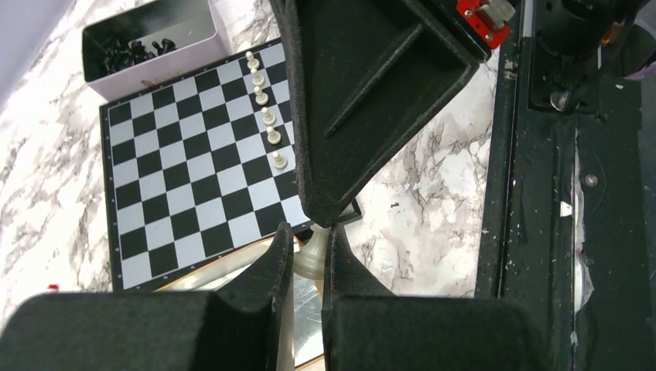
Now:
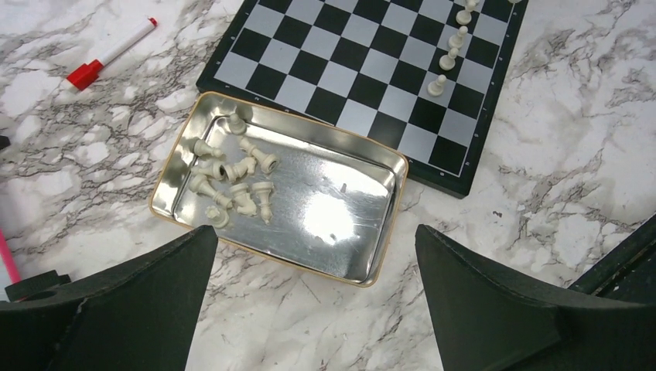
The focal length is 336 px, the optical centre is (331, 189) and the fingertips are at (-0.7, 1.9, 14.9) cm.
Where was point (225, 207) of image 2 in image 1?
out of view
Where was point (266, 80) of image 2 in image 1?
[162, 258]
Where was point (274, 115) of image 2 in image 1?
[187, 280]
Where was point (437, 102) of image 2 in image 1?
[287, 170]
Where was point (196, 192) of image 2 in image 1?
out of view
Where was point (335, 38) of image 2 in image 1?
[187, 187]
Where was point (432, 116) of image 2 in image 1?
[290, 181]
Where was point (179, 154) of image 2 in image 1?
out of view
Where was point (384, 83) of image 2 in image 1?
[245, 188]
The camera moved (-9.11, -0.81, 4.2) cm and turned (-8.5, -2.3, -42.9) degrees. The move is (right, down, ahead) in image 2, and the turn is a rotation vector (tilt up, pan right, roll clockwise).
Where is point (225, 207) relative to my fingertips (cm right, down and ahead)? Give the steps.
In image 1: out of view, so can't triangulate
Depth by eye ~ 30.2 cm
Right of the camera = (x - centre x) * depth / focal length = (225 - 331) * 30.2 / 336 = -9.5 cm
Down from the camera = (y - centre y) * depth / focal length = (207 - 189) * 30.2 / 336 = 1.6 cm
From the fingertips = (right, down, depth) - fingertips = (-9.5, 1.6, 30.2) - (-0.7, 1.9, 14.9) = (-8.8, -0.3, 15.3) cm
Between the fingers? no
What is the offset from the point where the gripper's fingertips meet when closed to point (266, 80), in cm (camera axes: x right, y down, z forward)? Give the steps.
In image 1: (162, 258)
Lens distortion: small
Corrected for the turn = (162, 258) rotated by (8.5, 2.3, 42.9) degrees = (192, 85)
Shift in x = 192 - 266 = -74 px
Pixels from centre = 192 - 331 = -139 px
Depth = (focal length * move right - pixels from centre * move ahead) / shift = (336 * (-9.11) - (-139) * 4.2) / (-74) = (-3060.96 - (-583.8)) / (-74) = -2477.16 / (-74) = 33.5 cm
Right of the camera = (x - centre x) * depth / focal length = (266 - 331) * 33.5 / 336 = -6.5 cm
Down from the camera = (y - centre y) * depth / focal length = (80 - 189) * 33.5 / 336 = -10.9 cm
From the fingertips = (right, down, depth) - fingertips = (-6.5, -10.9, 33.5) - (-0.7, 1.9, 14.9) = (-5.8, -12.8, 18.6) cm
Between the fingers? no
